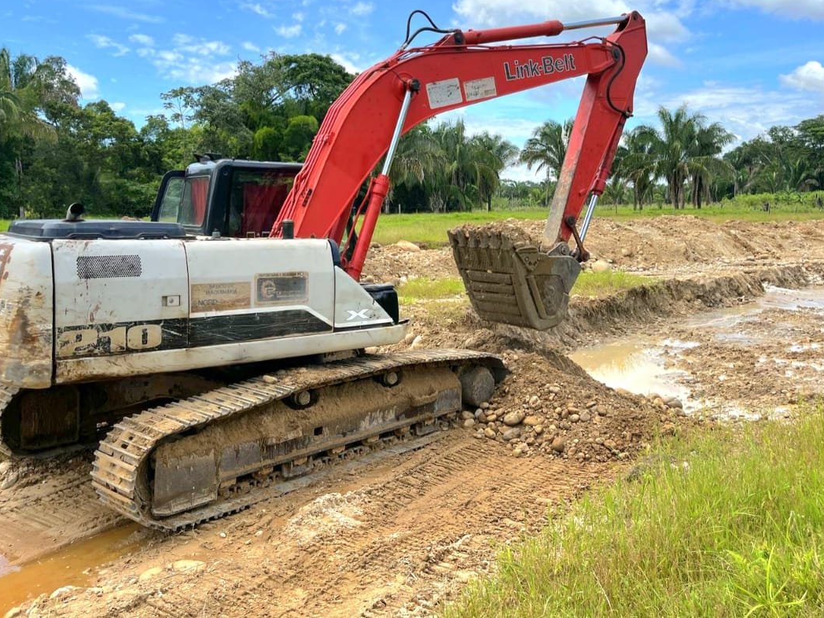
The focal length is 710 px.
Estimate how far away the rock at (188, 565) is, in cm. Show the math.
Edge pixels: (172, 566), (205, 566)
Physical size ≈ 17.6 cm
Size in pixels = 205 - 172 = 33 px
Depth = focal length · physical size / size in pixels = 710 · 17.6 / 33 = 378.7 cm
